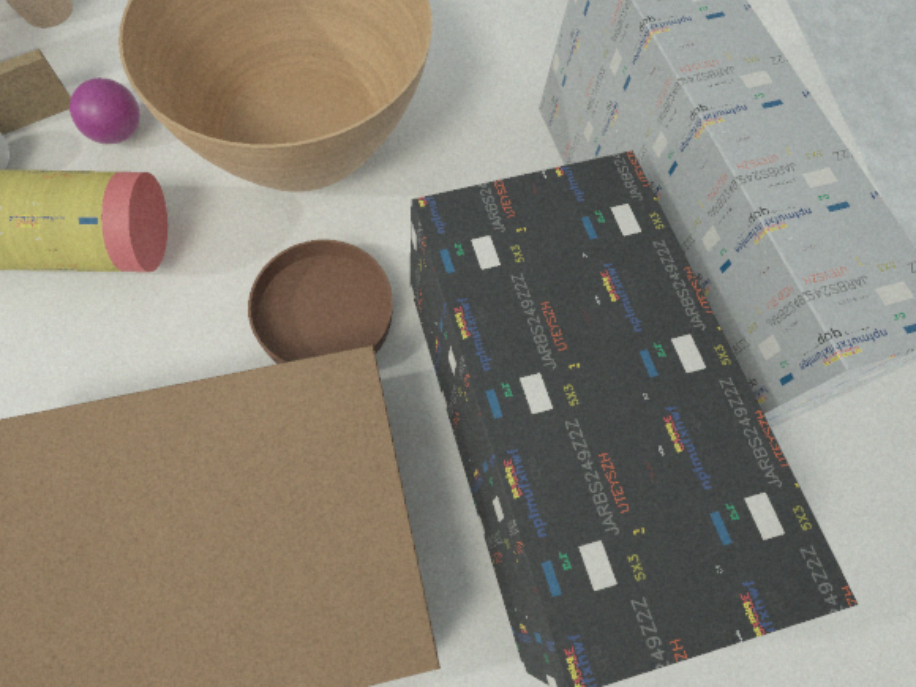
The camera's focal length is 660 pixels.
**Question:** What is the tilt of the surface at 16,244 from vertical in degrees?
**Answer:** 32

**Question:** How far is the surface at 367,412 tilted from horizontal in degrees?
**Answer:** 0

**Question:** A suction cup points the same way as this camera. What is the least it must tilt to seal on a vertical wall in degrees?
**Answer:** 68

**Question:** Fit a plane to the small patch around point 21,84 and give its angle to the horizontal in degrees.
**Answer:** 90

